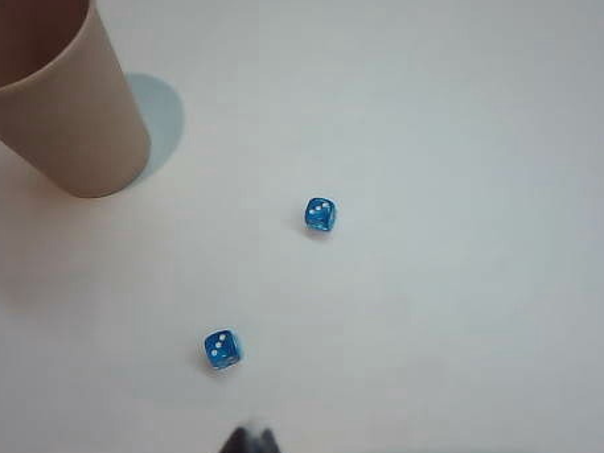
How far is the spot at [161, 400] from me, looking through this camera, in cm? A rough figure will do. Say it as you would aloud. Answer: Twenty-six centimetres
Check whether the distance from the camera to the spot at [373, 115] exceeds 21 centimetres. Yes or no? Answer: Yes
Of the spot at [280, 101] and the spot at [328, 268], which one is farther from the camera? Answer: The spot at [280, 101]
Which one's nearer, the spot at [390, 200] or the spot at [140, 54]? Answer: The spot at [390, 200]
